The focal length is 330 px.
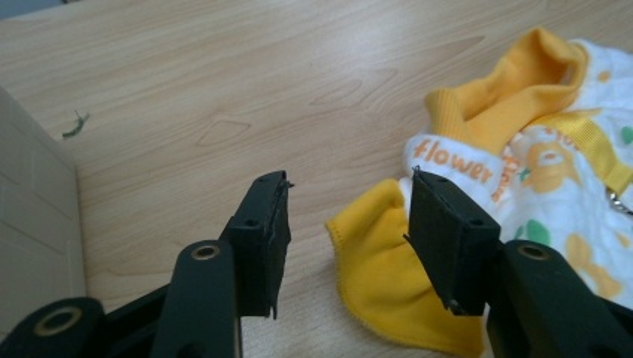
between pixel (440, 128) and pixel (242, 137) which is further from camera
pixel (242, 137)
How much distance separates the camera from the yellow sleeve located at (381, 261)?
114 mm
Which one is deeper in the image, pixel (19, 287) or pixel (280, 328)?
pixel (280, 328)
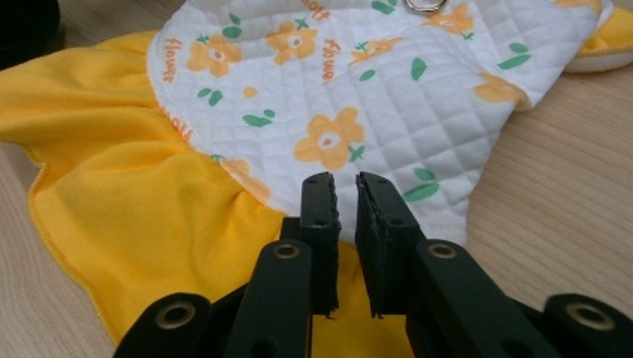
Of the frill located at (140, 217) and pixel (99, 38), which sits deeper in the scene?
pixel (99, 38)
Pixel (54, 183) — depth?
139 mm
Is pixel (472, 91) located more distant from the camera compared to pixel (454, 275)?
yes
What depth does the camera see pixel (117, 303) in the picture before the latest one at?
134 mm
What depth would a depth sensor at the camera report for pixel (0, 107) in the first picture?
123 mm
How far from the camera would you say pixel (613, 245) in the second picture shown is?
116 mm
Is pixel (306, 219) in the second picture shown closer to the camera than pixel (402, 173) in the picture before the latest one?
yes
